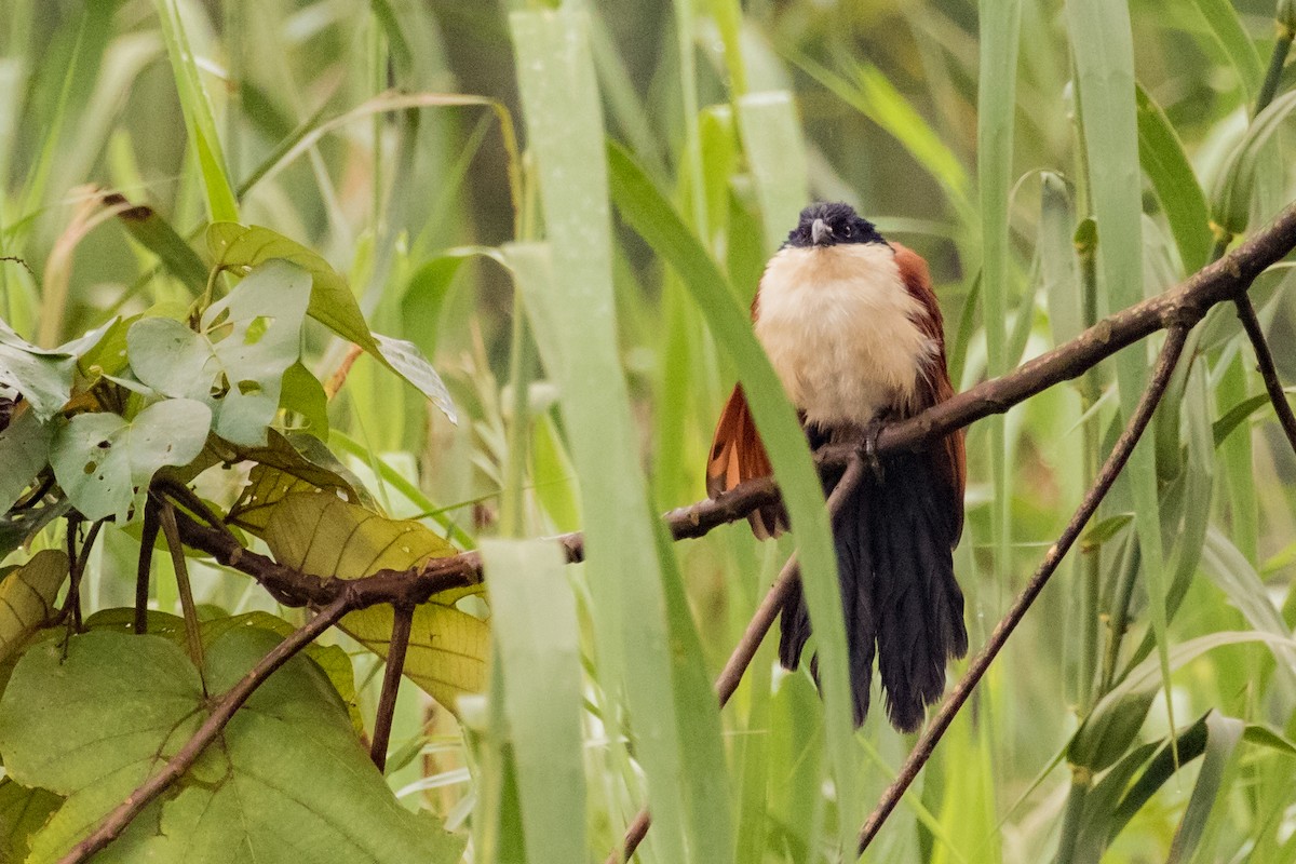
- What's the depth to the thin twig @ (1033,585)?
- The camera is 34.4 in from the thin twig @ (1033,585).
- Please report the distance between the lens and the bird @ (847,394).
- Looks like 47.5 in.
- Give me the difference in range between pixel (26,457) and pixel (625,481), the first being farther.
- 4.4 in more distance.
